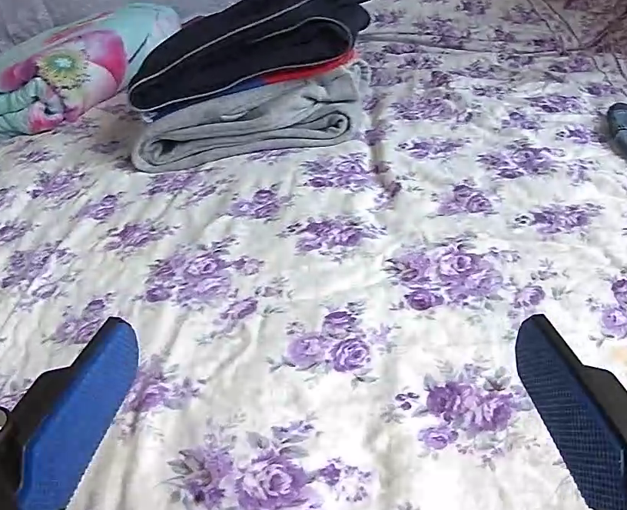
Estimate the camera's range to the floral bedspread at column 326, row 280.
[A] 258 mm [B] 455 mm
A

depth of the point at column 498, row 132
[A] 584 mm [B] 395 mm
B

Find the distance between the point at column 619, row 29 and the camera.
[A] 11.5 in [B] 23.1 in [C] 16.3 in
B

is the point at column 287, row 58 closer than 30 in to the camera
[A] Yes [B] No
A

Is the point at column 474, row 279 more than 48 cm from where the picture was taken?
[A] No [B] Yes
A

